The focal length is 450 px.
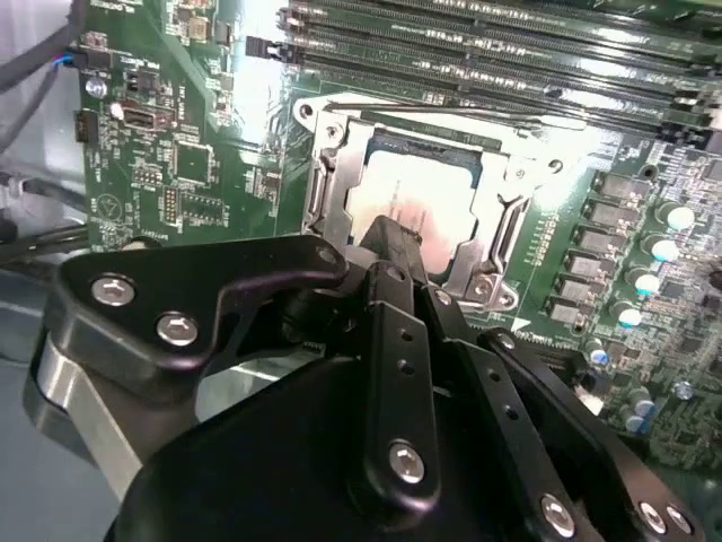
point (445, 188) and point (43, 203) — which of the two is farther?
point (43, 203)

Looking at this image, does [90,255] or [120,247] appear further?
[120,247]

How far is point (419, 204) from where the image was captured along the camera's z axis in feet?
0.558

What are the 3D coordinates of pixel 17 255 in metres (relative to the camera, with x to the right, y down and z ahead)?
(-0.178, -0.006, 0.230)

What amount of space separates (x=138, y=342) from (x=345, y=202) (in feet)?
0.387

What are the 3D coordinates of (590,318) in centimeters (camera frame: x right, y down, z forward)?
(9.6, 2.1, 18.4)

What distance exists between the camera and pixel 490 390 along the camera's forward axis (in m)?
0.091

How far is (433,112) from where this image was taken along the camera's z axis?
162 millimetres

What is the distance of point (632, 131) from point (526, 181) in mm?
38

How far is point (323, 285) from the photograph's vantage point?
108 millimetres

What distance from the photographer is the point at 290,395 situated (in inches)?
3.04

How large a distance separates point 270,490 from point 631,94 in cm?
16.3

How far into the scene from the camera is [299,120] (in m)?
0.172

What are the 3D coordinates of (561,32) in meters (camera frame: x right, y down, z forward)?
(0.067, -0.078, 0.146)

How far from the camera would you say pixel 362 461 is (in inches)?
2.48

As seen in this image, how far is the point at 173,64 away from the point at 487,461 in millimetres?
176

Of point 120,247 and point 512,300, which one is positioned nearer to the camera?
point 512,300

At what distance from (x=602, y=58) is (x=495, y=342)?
4.08 inches

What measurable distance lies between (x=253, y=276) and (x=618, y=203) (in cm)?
13.9

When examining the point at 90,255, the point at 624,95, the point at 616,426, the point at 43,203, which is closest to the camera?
the point at 90,255

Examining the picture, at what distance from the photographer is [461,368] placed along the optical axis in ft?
0.322

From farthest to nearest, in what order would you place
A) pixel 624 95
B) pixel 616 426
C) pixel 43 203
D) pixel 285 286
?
pixel 43 203 → pixel 616 426 → pixel 624 95 → pixel 285 286

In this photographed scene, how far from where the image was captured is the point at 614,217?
160 mm
